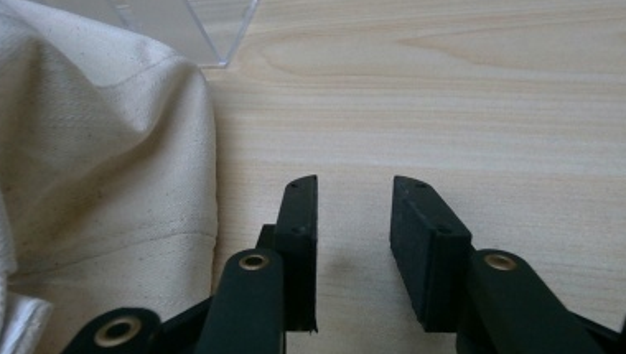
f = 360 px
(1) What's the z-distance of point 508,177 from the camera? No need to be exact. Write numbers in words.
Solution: twelve centimetres
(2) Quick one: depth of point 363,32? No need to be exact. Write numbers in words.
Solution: eighteen centimetres
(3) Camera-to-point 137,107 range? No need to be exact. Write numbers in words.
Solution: thirteen centimetres
